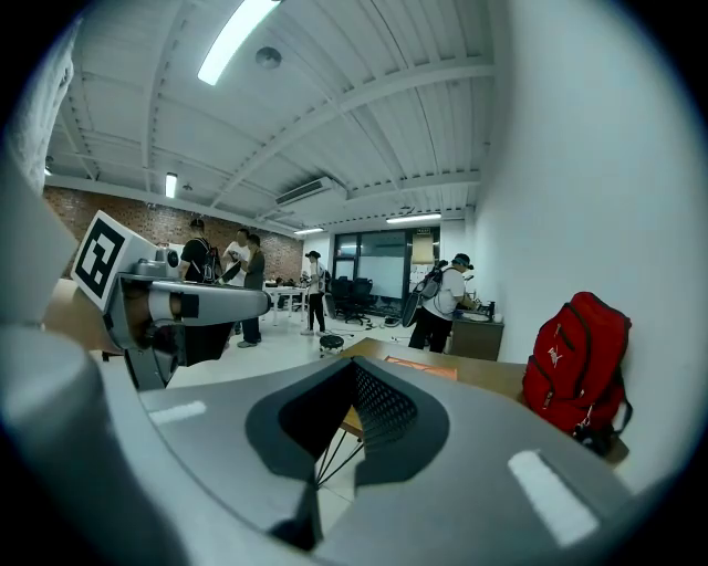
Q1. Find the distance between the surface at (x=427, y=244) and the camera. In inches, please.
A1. 159.2 in

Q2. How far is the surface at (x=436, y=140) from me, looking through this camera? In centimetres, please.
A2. 167.2 cm

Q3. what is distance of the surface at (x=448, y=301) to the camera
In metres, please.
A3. 1.669 m

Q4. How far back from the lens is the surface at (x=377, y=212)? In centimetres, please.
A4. 420.3 cm

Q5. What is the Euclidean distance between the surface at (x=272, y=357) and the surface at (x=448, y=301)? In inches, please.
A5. 91.2 in

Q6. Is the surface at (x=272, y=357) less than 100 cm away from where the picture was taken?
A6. no

